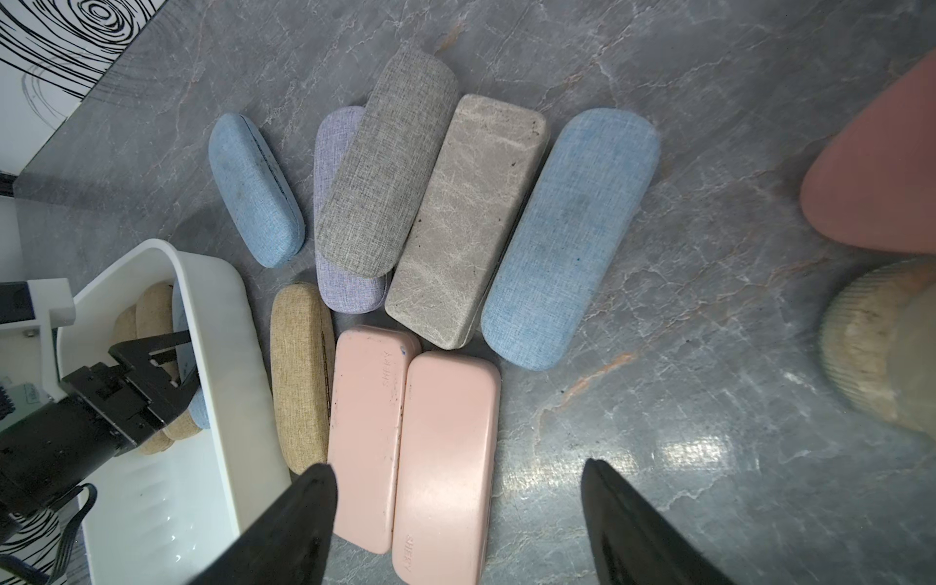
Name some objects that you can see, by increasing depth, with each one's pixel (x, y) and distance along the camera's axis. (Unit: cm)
1. blue fabric glasses case: [596, 175], 19.1 cm
2. grey fabric glasses case: [378, 187], 22.3 cm
3. pink glasses case: [448, 438], 23.5 cm
4. pink glasses case: [372, 364], 26.2 cm
5. blue fabric glasses case: [264, 211], 30.1 cm
6. white plastic bin: [162, 518], 39.1 cm

